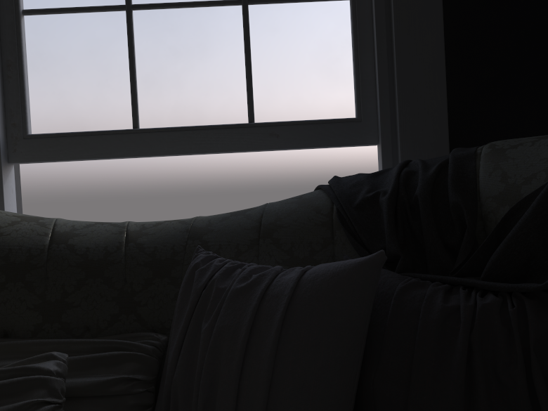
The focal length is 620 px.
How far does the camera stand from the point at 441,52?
2.19 metres

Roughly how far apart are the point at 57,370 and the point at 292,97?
132 cm

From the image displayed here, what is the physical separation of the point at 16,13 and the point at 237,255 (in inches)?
52.6

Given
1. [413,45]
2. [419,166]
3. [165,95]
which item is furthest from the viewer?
[165,95]

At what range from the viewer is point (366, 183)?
1731 mm

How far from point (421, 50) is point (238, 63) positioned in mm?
667

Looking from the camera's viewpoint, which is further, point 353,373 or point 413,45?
point 413,45

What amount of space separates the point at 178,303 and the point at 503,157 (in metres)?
0.88

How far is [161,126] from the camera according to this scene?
2338 millimetres

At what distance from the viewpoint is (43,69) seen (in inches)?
92.5

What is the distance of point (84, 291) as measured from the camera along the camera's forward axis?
168 centimetres

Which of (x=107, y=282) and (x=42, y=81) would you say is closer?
(x=107, y=282)

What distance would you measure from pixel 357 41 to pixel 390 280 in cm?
116

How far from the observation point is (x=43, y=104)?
235 centimetres

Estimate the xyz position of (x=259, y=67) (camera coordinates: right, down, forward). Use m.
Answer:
(-0.05, -0.51, 2.32)

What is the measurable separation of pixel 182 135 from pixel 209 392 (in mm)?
1195

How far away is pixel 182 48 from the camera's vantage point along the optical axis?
91.7 inches

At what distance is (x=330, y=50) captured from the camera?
2.31 meters

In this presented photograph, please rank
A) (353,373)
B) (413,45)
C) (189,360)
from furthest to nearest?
1. (413,45)
2. (189,360)
3. (353,373)

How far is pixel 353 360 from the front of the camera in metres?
1.30

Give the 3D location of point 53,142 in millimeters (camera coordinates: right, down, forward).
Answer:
(-808, -231, 2326)

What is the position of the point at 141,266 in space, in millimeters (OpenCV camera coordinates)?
(-360, 167, 1717)
